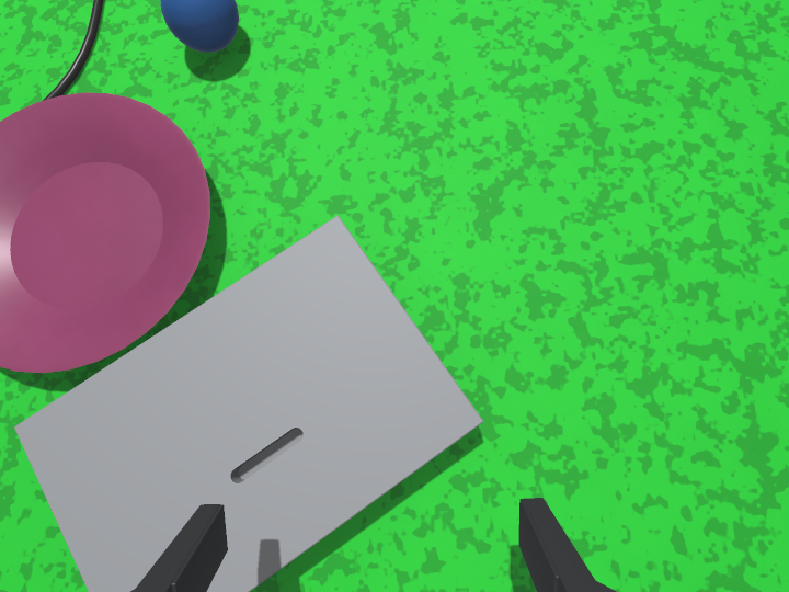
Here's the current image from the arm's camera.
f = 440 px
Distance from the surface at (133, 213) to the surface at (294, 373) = 14 cm
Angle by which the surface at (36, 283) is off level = 0 degrees
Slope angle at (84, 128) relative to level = 27 degrees
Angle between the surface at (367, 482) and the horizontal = 0 degrees
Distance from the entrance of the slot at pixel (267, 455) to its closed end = 1 cm
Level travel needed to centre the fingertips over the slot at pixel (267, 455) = 6 cm
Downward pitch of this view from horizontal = 77 degrees
